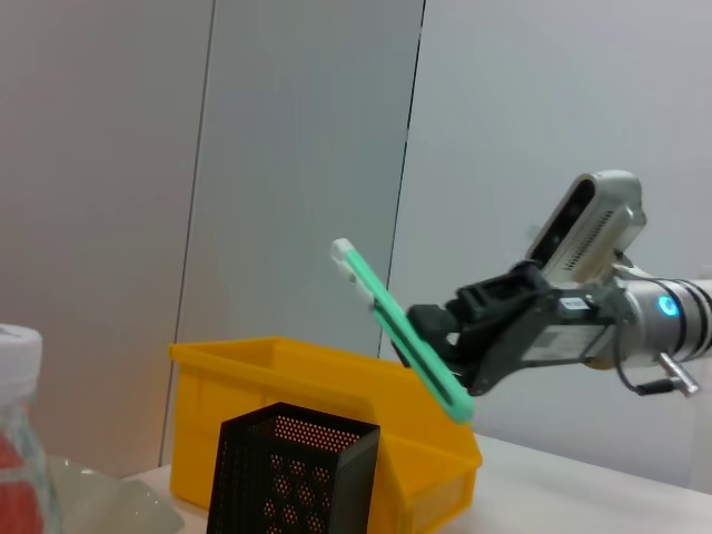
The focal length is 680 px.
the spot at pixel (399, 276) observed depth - 95.2 centimetres
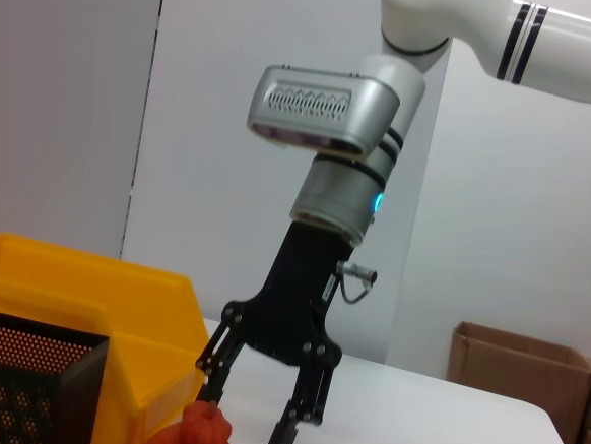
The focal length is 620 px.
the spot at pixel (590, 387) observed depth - 242.5 centimetres
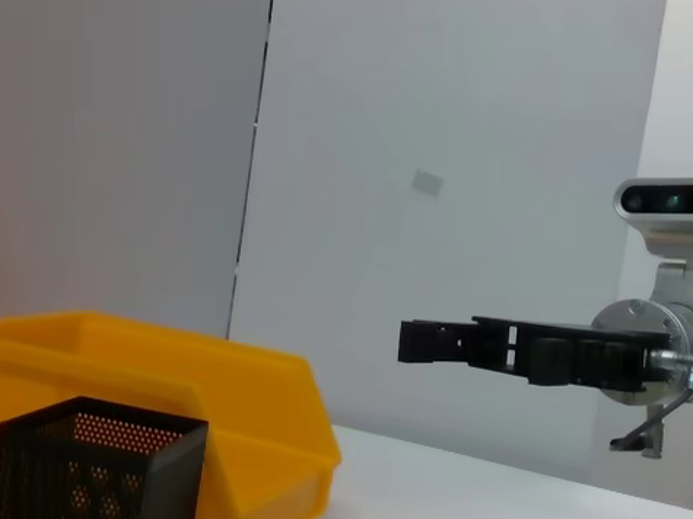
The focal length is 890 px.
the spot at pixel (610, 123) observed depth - 86.7 centimetres
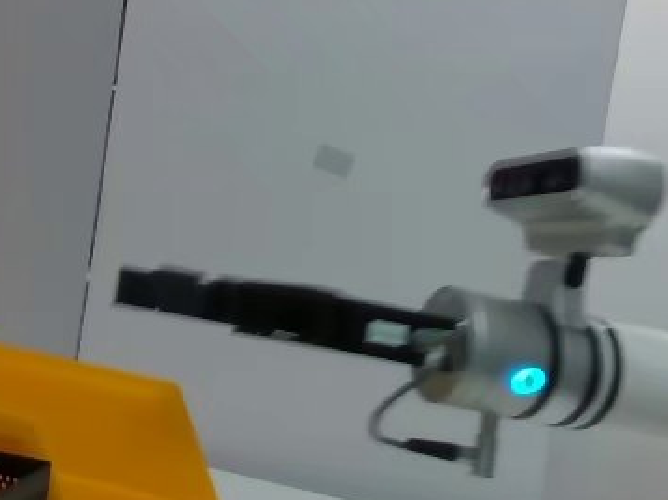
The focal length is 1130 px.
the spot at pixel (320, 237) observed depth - 93.0 centimetres
